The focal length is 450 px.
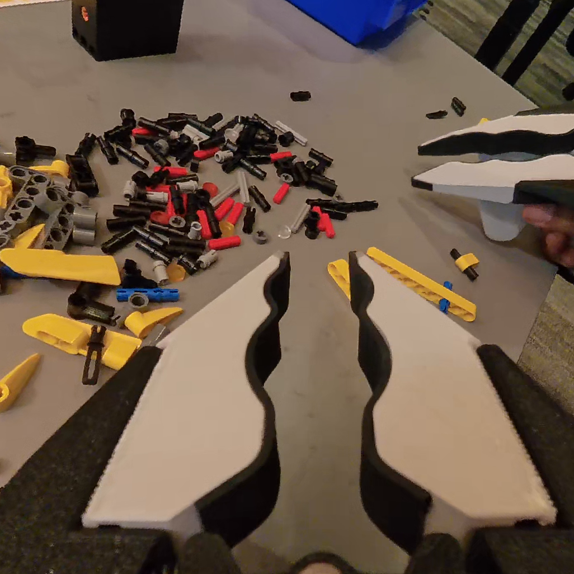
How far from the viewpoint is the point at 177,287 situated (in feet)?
0.663

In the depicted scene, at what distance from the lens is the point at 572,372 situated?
52.95 inches

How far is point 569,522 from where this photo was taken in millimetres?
58

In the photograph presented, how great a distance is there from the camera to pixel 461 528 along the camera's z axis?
6.0cm

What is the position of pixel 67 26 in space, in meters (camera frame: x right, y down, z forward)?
(-0.128, -0.153, 0.287)

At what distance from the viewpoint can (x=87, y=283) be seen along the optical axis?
0.181 meters

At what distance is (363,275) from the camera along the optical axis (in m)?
0.121

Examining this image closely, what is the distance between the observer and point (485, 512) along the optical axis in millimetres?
61

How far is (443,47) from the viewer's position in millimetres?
507

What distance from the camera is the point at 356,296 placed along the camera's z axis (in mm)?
129
